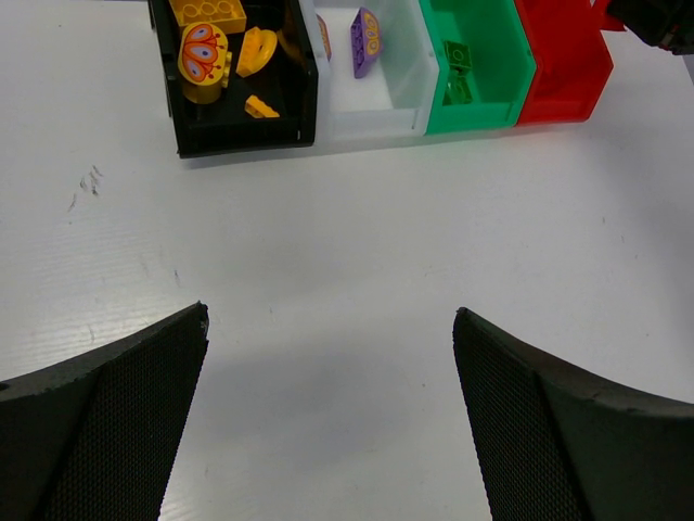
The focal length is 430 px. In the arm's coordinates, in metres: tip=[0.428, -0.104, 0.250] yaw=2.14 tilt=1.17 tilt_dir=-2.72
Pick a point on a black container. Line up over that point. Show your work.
Black container: pixel (234, 139)
Spot straight below the gripper: (253, 350)
Error right in the image ≈ -0.032 m
Error up in the image ≈ 0.174 m
Image right, in the arm's axes = (cos(yaw), sin(yaw)) = (cos(2.14), sin(2.14)) = (-0.539, 0.842)
Image up, in the arm's axes = (-sin(yaw), cos(yaw)) = (-0.842, -0.539)
Move = error right * image right + error up * image up = -0.032 * (-0.539, 0.842) + 0.174 * (-0.842, -0.539) = (-0.129, -0.121) m
Goal = tip + move = (0.428, -0.104) + (-0.129, -0.121) = (0.299, -0.225) m
Distance to move = sqrt((-0.129)^2 + (-0.121)^2) = 0.177 m
Lined up before moving (within 0.02 m)? 0.177 >= 0.02, so no
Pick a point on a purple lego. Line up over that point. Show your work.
Purple lego: pixel (364, 38)
Spot straight below the gripper: (253, 350)
Error right in the image ≈ 0.086 m
Error up in the image ≈ 0.311 m
Image right, in the arm's axes = (cos(yaw), sin(yaw)) = (cos(2.14), sin(2.14)) = (-0.539, 0.842)
Image up, in the arm's axes = (-sin(yaw), cos(yaw)) = (-0.842, -0.539)
Move = error right * image right + error up * image up = 0.086 * (-0.539, 0.842) + 0.311 * (-0.842, -0.539) = (-0.308, -0.095) m
Goal = tip + move = (0.428, -0.104) + (-0.308, -0.095) = (0.120, -0.199) m
Distance to move = sqrt((-0.308)^2 + (-0.095)^2) = 0.322 m
Lined up before moving (within 0.02 m)? 0.322 >= 0.02, so no
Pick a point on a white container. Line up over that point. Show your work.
White container: pixel (380, 114)
Spot straight below the gripper: (253, 350)
Error right in the image ≈ 0.098 m
Error up in the image ≈ 0.221 m
Image right, in the arm's axes = (cos(yaw), sin(yaw)) = (cos(2.14), sin(2.14)) = (-0.539, 0.842)
Image up, in the arm's axes = (-sin(yaw), cos(yaw)) = (-0.842, -0.539)
Move = error right * image right + error up * image up = 0.098 * (-0.539, 0.842) + 0.221 * (-0.842, -0.539) = (-0.239, -0.037) m
Goal = tip + move = (0.428, -0.104) + (-0.239, -0.037) = (0.189, -0.141) m
Distance to move = sqrt((-0.239)^2 + (-0.037)^2) = 0.242 m
Lined up before moving (within 0.02 m)? 0.242 >= 0.02, so no
